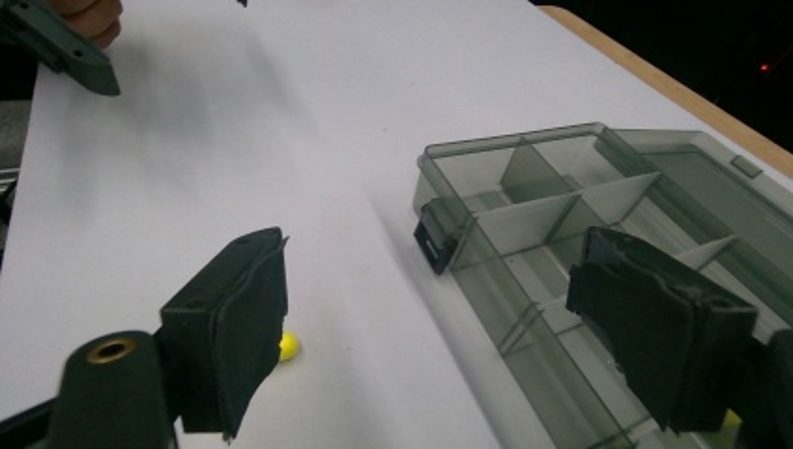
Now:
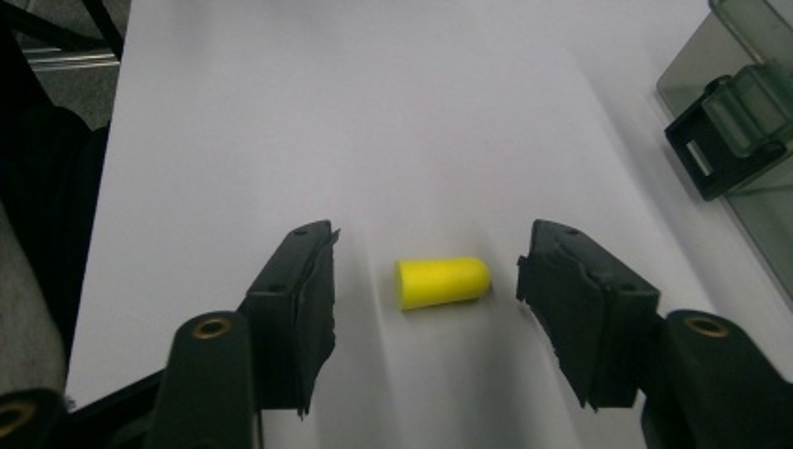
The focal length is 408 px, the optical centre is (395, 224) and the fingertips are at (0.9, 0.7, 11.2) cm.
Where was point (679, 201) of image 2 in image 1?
[427, 277]
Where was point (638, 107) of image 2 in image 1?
[403, 219]
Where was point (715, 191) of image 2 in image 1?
[440, 270]
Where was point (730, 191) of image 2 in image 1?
[449, 268]
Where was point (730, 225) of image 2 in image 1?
[457, 289]
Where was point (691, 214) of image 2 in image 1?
[433, 285]
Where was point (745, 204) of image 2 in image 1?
[463, 276]
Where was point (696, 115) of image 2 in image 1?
[422, 225]
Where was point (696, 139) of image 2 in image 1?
[426, 239]
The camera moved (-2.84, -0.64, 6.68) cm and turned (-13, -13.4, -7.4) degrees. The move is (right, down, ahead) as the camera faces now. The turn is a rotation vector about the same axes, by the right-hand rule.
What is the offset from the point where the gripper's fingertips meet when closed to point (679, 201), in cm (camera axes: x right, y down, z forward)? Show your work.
In image 1: (427, 277)
Lens distortion: small
Corrected for the turn = (427, 277) rotated by (13, 13.4, 7.4) degrees = (525, 194)
Disparity in x = 525 - 679 = -154 px
Pixels from centre = 525 - 395 = 130 px
Depth = (focal length * move right - pixels from centre * move ahead) / disparity = (408 * (-2.84) - 130 * 6.68) / (-154) = (-1158.72 - 868.4) / (-154) = -2027.12 / (-154) = 13.2 cm
Right of the camera = (x - centre x) * depth / focal length = (679 - 395) * 13.2 / 408 = 9.2 cm
Down from the camera = (y - centre y) * depth / focal length = (201 - 224) * 13.2 / 408 = -0.7 cm
Offset = (right, down, depth) - fingertips = (9.2, -0.7, 13.2) - (0.9, 0.7, 11.2) = (8.3, -1.4, 2.0) cm
If I closed now, would that point be between the fingertips? no
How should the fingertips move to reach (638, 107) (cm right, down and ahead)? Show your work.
In image 1: (403, 219)
Lens distortion: small
Corrected for the turn = (403, 219) rotated by (13, 13.4, 7.4) degrees = (509, 130)
Disparity in x = 509 - 638 = -129 px
Pixels from centre = 509 - 395 = 114 px
Depth = (focal length * move right - pixels from centre * move ahead) / disparity = (408 * (-2.84) - 114 * 6.68) / (-129) = (-1158.72 - 761.52) / (-129) = -1920.24 / (-129) = 14.9 cm
Right of the camera = (x - centre x) * depth / focal length = (638 - 395) * 14.9 / 408 = 8.9 cm
Down from the camera = (y - centre y) * depth / focal length = (107 - 224) * 14.9 / 408 = -4.3 cm
Offset = (right, down, depth) - fingertips = (8.9, -4.3, 14.9) - (0.9, 0.7, 11.2) = (8.0, -5.0, 3.7) cm
If I closed now, would that point be between the fingertips? no
